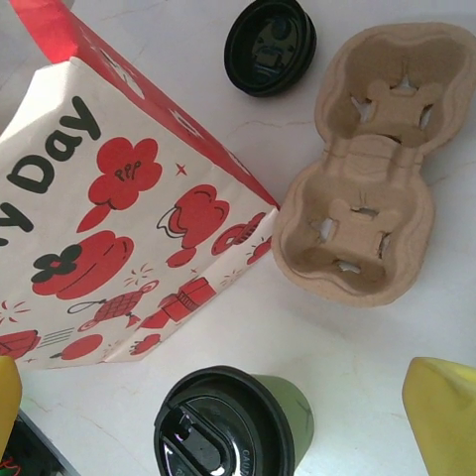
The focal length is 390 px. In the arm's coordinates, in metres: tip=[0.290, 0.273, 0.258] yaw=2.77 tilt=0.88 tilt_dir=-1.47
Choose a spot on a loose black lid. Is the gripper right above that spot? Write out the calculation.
Loose black lid: at (270, 45)
Going straight down, the gripper lands at: (363, 360)
Error right in the picture ≈ -0.053 m
Error up in the picture ≈ 0.298 m
Picture right, in the arm's axes = (cos(yaw), sin(yaw)) = (cos(2.77), sin(2.77)) = (-0.932, 0.363)
Picture up, in the arm's axes = (-sin(yaw), cos(yaw)) = (-0.363, -0.932)
Move = error right × picture right + error up × picture up = -0.053 × (-0.932, 0.363) + 0.298 × (-0.363, -0.932) = (-0.059, -0.297) m
Goal = tip + move = (0.290, 0.273) + (-0.059, -0.297) = (0.231, -0.024) m
Distance to move = √((-0.059)² + (-0.297)²) = 0.303 m
Lined up (within 0.02 m)? 0.303 ≥ 0.02, so no
